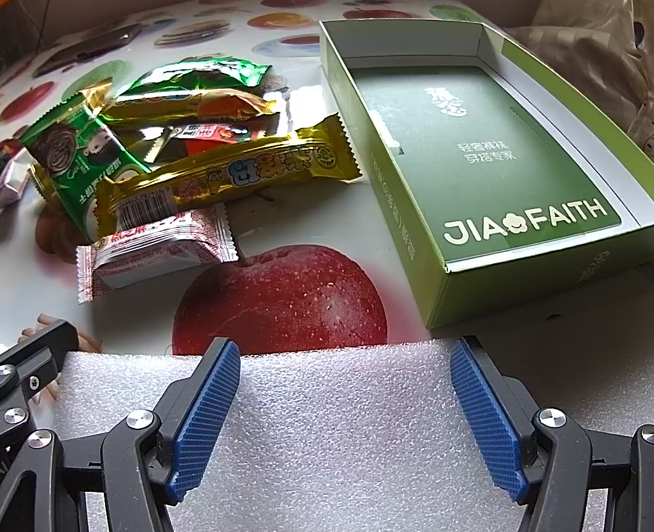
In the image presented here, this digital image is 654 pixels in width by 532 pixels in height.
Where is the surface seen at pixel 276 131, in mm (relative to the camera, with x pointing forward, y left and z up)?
(200, 29, 75)

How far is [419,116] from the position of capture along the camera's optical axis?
0.21 metres

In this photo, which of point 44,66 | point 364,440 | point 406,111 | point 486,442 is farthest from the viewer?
point 44,66

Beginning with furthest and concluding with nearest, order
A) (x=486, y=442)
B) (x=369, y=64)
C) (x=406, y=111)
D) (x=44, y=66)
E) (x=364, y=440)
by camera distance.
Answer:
(x=44, y=66)
(x=369, y=64)
(x=406, y=111)
(x=364, y=440)
(x=486, y=442)

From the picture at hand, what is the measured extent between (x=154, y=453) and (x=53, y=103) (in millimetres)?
380

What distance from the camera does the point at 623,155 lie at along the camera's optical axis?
15.7 centimetres

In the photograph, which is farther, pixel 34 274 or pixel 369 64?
pixel 369 64

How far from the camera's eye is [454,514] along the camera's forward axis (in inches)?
3.52

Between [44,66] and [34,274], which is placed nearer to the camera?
[34,274]

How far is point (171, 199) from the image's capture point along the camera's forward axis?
15.6cm

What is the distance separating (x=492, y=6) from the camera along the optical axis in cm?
53.5

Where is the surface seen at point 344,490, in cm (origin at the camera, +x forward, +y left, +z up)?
(9.7, -0.5, -6.7)

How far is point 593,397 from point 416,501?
0.250 ft

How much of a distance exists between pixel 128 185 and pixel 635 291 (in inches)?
9.54

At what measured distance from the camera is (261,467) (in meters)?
0.10

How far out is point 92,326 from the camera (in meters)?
0.14

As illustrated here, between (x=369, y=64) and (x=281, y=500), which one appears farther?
(x=369, y=64)

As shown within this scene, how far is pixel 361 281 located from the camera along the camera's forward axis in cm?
14.8

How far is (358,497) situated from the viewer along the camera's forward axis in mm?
96

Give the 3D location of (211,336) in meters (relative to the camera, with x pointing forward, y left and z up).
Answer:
(0.136, 0.044, -0.027)

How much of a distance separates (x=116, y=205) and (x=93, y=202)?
2.5cm

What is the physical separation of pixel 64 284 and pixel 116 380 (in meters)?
0.07

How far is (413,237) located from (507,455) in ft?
0.27
